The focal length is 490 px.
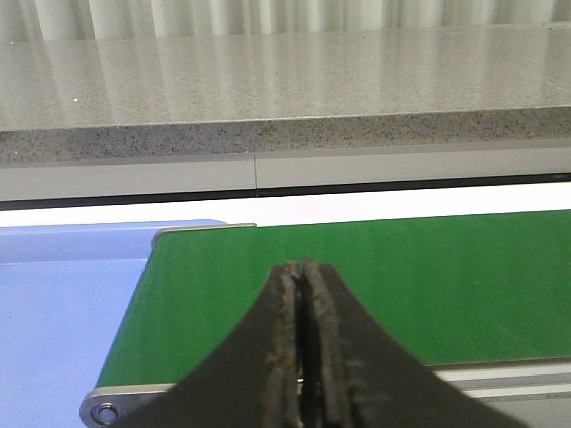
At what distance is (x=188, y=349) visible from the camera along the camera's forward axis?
0.903 feet

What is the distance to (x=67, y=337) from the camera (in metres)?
0.383

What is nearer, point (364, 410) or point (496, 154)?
point (364, 410)

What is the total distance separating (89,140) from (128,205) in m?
0.083

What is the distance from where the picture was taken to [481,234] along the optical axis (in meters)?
0.356

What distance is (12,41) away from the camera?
1.085m

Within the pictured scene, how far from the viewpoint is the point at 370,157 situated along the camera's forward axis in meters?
0.567

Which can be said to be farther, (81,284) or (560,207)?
(560,207)

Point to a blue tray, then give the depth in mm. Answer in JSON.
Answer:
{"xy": [45, 309], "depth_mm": 413}

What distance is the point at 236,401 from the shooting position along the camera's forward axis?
0.066 metres

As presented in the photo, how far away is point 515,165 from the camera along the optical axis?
1.890 feet

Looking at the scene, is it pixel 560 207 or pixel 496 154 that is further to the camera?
pixel 496 154

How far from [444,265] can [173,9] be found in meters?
0.910

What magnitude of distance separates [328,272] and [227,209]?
17.66 inches

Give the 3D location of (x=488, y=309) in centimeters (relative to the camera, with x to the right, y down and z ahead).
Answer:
(11.7, 5.5, 28.7)

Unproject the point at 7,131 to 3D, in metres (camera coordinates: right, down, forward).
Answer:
(-0.296, -0.088, 0.537)

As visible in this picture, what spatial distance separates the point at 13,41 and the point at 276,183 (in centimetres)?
84.1

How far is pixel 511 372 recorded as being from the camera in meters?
0.253
